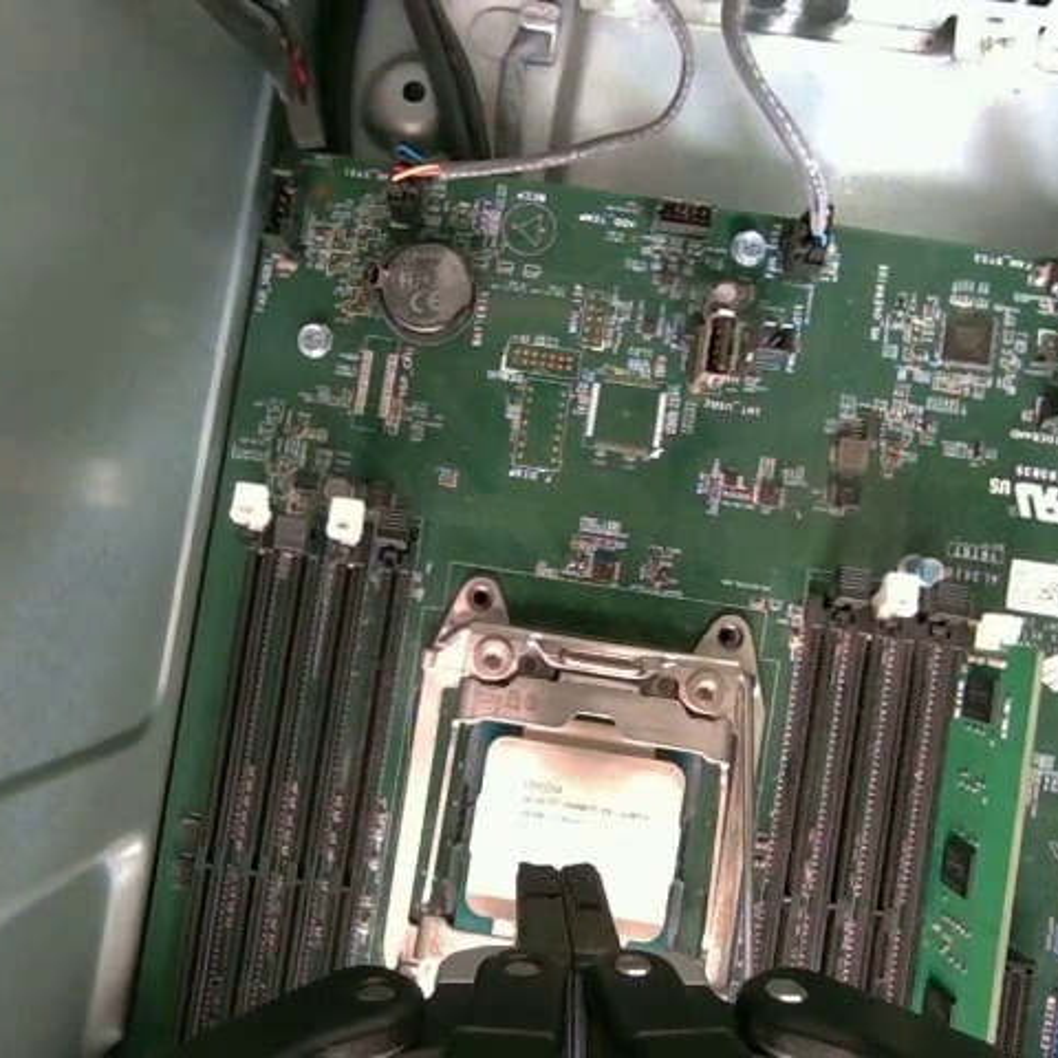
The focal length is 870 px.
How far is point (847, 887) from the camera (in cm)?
18.7
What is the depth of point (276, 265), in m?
0.200
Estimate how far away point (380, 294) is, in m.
0.193
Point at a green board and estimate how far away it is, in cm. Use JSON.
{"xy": [633, 505], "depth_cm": 19.6}
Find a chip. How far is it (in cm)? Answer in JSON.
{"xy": [957, 858], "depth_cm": 17.3}
